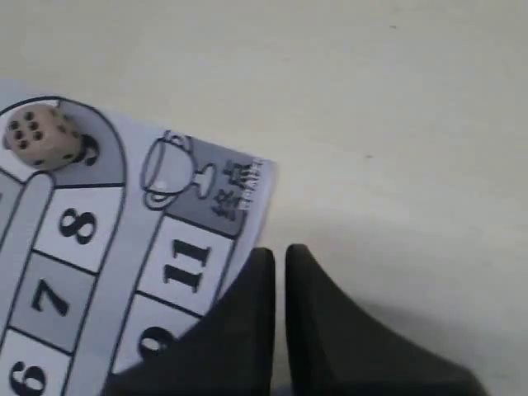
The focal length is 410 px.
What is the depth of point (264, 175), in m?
0.23
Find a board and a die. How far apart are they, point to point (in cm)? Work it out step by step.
Board: at (124, 242), depth ≈ 23.6 cm
Die: at (43, 136), depth ≈ 22.7 cm
Difference across the image ≈ 7.3 cm
Depth difference = 23.6 - 22.7 = 0.9 cm
Distance = sqrt(difference across the image^2 + depth difference^2) = sqrt(7.3^2 + 0.9^2) = 7.4 cm
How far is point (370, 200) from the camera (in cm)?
21.9
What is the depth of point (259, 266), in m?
0.10
